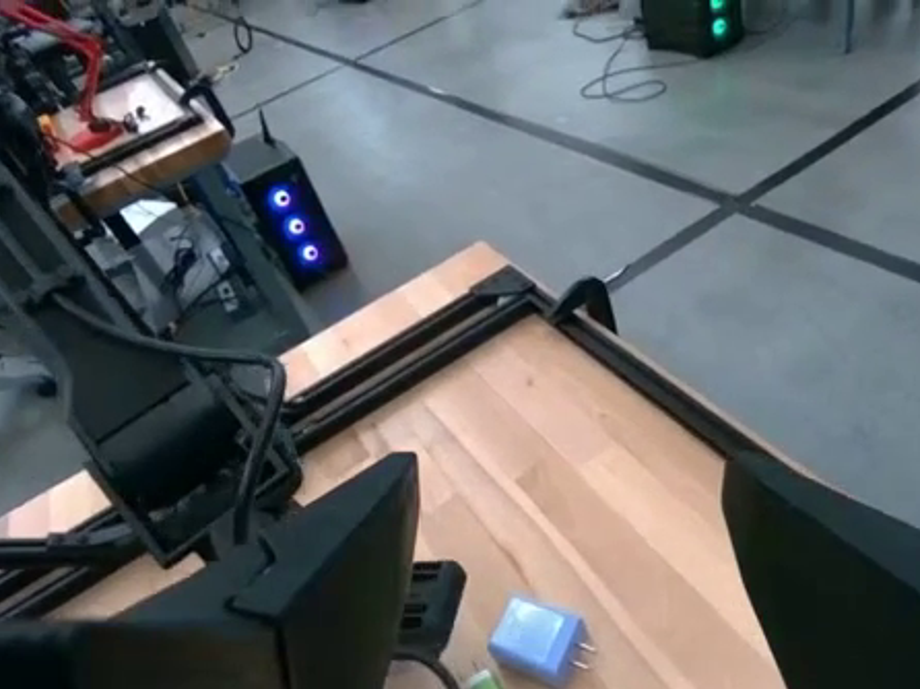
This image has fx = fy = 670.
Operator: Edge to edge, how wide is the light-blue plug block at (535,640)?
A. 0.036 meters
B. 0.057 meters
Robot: B
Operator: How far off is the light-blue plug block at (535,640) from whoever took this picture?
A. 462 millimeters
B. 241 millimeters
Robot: A
